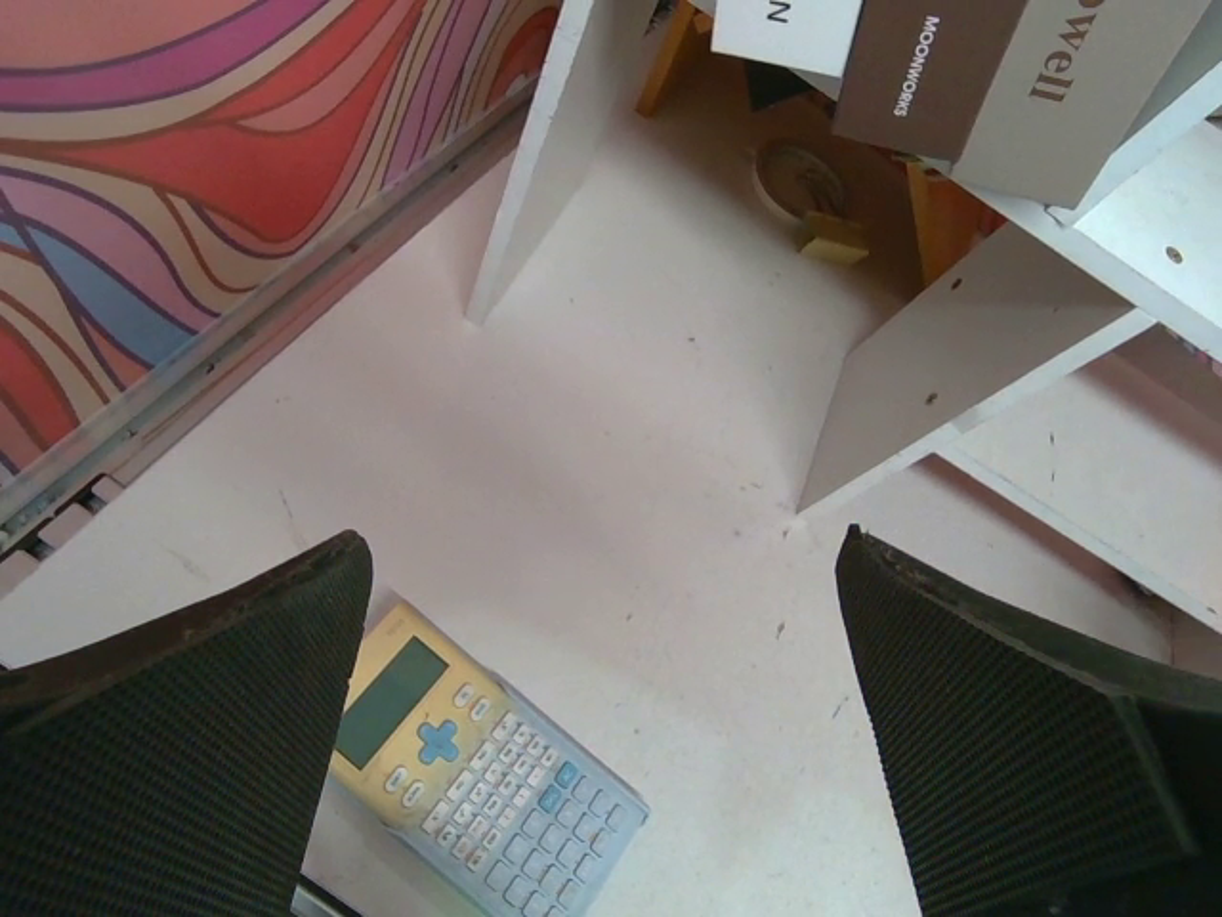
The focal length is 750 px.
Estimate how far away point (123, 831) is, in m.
0.074
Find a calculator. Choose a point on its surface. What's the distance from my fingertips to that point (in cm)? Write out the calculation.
Where the fingertips would meet: at (602, 548), depth: about 14.9 cm
Calculator: at (472, 778), depth: about 34.2 cm
Forward = object depth - fingertip depth = 34.2 - 14.9 = 19.3 cm
Right of the fingertips: about -6.2 cm
Down from the fingertips: about 12.9 cm
Total distance = sqrt(forward^2 + right^2 + down^2) = sqrt(19.3^2 + (-6.2)^2 + 12.9^2) = 24.0 cm
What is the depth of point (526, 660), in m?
0.390
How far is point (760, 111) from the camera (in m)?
0.653
